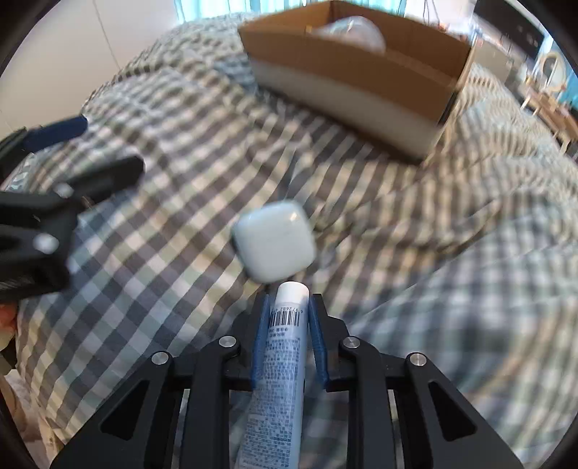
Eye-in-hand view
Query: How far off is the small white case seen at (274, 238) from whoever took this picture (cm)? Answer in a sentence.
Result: From the lens, the small white case seen at (274, 238) is about 14.5 centimeters away.
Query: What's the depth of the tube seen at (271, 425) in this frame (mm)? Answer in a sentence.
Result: The camera is separated from the tube seen at (271, 425) by 62 millimeters.
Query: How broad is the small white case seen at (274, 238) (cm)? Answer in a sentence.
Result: The estimated width of the small white case seen at (274, 238) is 5.3 centimeters.
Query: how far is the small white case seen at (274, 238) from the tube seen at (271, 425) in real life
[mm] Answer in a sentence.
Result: The tube seen at (271, 425) and the small white case seen at (274, 238) sit about 109 millimeters from each other.
